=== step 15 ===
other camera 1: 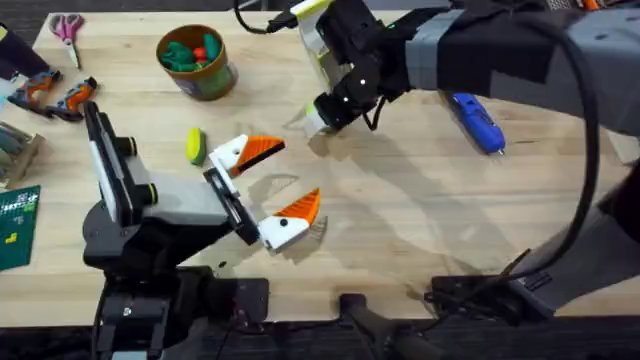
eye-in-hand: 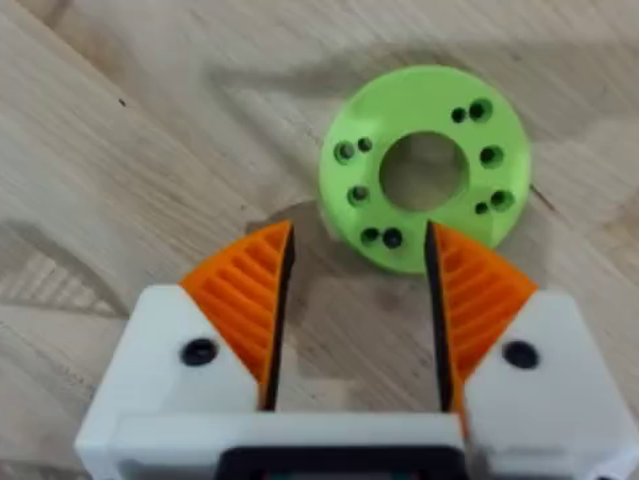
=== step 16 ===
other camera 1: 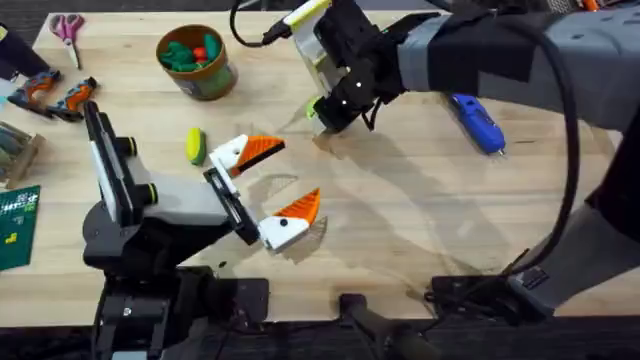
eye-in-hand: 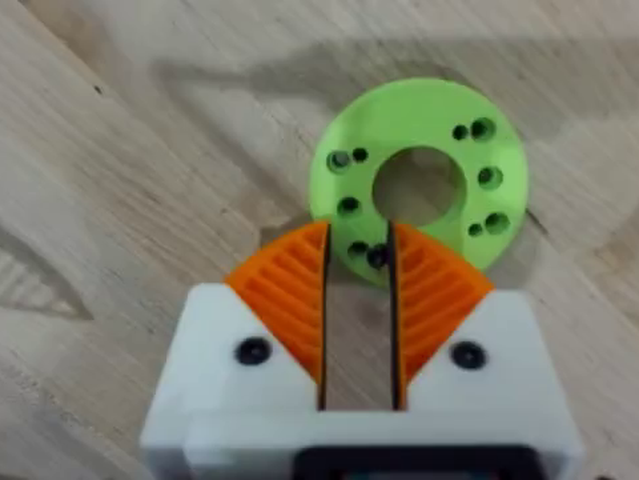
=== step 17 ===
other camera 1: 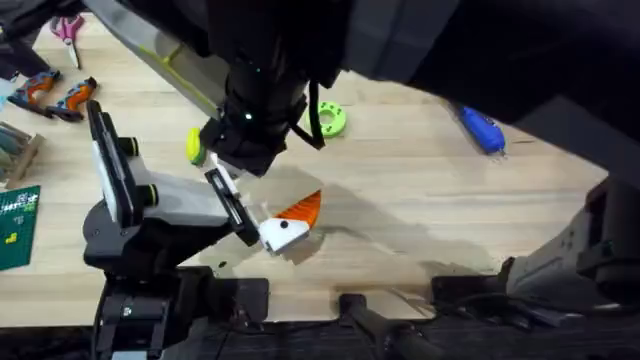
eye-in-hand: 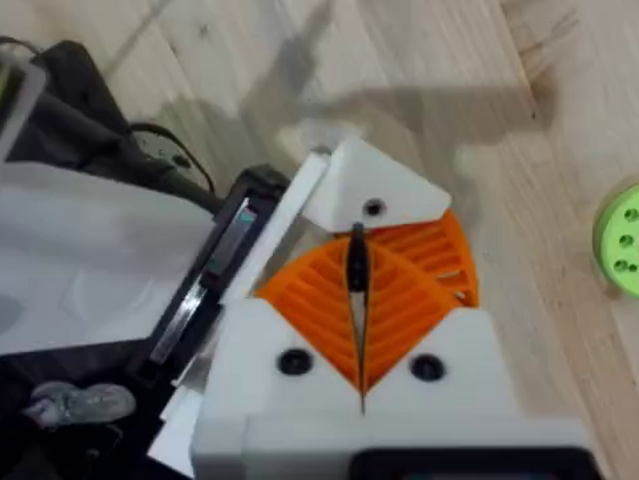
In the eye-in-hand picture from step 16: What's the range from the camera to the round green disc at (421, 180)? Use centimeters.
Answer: 21.6 cm
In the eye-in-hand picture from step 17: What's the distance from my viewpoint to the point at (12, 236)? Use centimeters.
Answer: 13.2 cm
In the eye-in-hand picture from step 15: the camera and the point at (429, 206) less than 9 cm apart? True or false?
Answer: False
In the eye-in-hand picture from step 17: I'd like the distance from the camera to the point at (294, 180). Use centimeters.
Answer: 18.9 cm
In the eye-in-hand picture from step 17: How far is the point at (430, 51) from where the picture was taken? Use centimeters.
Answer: 34.5 cm
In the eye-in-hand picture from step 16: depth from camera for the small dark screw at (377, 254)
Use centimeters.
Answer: 21.0 cm
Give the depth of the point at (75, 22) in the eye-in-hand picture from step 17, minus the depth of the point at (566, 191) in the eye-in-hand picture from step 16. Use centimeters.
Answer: 16.2 cm
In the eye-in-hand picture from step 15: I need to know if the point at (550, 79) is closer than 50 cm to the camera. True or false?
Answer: True
